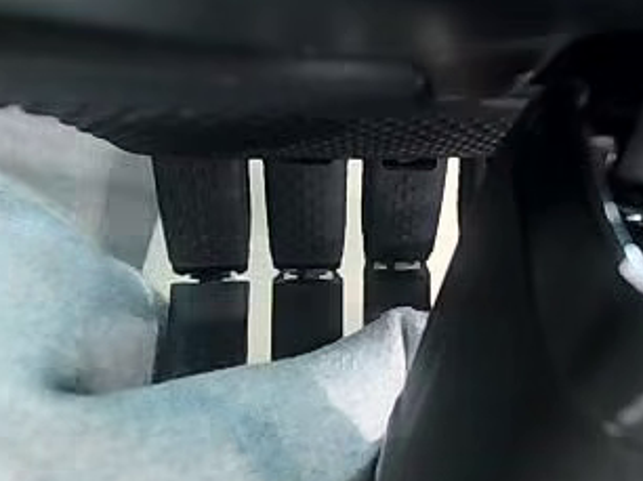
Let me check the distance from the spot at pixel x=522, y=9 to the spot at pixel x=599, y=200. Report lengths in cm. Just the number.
2.0

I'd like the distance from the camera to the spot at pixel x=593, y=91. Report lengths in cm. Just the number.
6.6

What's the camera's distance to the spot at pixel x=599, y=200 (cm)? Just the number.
5.9

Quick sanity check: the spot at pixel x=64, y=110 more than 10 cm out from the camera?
No

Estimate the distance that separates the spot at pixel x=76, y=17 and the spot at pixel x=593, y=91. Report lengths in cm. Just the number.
5.1

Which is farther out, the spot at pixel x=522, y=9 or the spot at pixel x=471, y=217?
spot at pixel x=471, y=217

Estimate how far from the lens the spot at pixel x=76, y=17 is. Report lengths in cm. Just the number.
5.5

